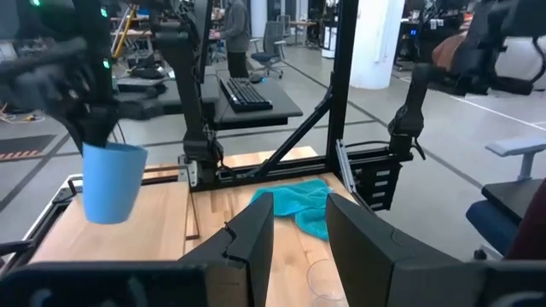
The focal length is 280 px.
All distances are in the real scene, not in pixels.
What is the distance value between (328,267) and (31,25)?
57.2 cm

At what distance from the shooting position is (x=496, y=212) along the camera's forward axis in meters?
1.218

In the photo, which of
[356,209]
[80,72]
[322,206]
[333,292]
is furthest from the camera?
[322,206]

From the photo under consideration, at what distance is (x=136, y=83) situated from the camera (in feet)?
4.135

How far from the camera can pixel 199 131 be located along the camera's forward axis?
668mm

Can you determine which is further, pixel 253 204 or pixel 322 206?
pixel 322 206

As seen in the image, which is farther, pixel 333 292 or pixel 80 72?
pixel 333 292

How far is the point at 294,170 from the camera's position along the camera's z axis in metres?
0.899

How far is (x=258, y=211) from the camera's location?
8.7 cm

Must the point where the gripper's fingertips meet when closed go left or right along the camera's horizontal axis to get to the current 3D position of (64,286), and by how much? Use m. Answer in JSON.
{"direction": "left", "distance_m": 0.037}

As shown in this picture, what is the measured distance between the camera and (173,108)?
124.1cm

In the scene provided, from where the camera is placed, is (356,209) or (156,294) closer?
(156,294)

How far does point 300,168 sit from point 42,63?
726 millimetres

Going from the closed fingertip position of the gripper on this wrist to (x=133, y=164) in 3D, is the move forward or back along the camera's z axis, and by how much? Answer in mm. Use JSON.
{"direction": "forward", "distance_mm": 282}

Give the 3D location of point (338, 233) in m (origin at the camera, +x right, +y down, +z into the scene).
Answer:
(0.020, 0.025, 0.089)

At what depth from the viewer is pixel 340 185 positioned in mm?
836

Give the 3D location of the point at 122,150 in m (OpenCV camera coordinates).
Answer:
(-0.217, -0.009, 0.389)

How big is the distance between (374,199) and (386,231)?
1021mm

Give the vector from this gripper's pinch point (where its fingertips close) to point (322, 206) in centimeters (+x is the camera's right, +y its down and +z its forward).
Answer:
(11.2, 11.0, 60.3)

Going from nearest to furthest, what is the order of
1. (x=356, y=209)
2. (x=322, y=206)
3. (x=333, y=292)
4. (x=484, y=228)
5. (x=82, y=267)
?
1. (x=82, y=267)
2. (x=356, y=209)
3. (x=333, y=292)
4. (x=322, y=206)
5. (x=484, y=228)

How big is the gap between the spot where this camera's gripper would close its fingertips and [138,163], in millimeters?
355

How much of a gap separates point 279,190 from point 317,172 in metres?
0.190

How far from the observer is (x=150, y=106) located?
39.0 centimetres

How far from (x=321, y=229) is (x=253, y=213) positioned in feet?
1.938

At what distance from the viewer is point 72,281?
0.116ft

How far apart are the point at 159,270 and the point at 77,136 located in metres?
0.402

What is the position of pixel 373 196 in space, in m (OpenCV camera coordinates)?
(0.361, 0.147, 1.019)
